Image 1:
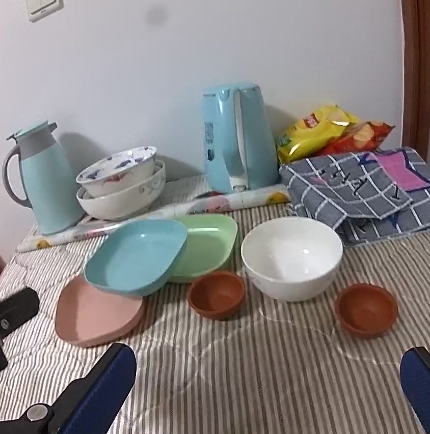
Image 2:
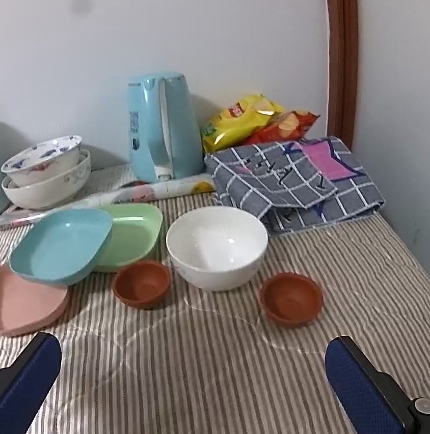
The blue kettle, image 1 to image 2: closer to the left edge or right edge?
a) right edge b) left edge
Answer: b) left edge
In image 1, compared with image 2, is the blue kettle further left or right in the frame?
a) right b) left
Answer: a) right
